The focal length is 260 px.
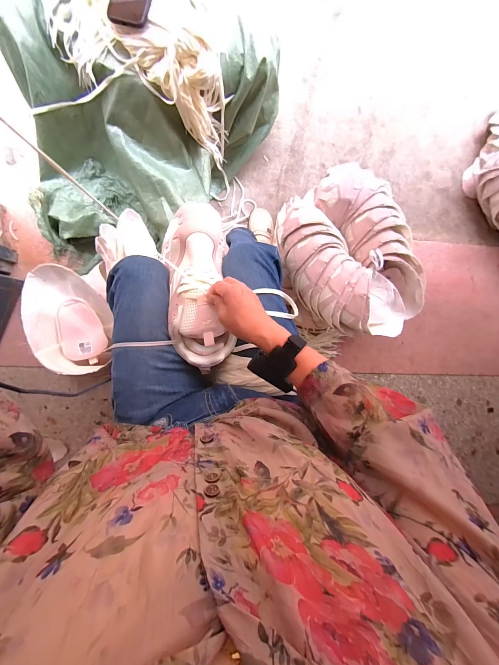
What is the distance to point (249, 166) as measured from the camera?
3.025 ft

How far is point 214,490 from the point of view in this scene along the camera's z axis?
0.204 metres

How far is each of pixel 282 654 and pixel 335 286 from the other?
24.83 inches

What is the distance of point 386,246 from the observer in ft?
2.259

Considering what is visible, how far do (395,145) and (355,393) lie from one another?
114.3cm

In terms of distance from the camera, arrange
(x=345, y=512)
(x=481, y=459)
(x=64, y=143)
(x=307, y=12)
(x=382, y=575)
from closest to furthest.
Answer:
1. (x=382, y=575)
2. (x=345, y=512)
3. (x=64, y=143)
4. (x=307, y=12)
5. (x=481, y=459)

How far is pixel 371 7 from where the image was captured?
3.389 ft

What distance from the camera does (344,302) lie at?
0.663 metres

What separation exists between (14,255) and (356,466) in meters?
1.040

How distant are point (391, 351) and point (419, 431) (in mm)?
819

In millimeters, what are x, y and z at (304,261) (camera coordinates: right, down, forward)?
(144, -184, 681)

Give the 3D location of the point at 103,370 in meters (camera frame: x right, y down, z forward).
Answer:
(-0.276, 0.071, 0.498)

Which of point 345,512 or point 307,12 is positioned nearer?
point 345,512

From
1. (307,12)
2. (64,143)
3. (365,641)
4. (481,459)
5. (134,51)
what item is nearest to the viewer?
(365,641)

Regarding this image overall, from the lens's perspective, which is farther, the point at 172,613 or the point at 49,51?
the point at 49,51

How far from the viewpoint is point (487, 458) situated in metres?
1.096

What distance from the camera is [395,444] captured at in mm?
249

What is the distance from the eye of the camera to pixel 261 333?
13.06 inches

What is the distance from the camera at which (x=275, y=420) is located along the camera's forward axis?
13.10 inches

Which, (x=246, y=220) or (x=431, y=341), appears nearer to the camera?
(x=246, y=220)

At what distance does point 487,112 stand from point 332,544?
1.642 metres

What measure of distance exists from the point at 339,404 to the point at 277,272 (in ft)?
1.031

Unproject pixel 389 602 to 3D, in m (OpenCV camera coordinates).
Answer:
(0.075, 0.145, 0.141)
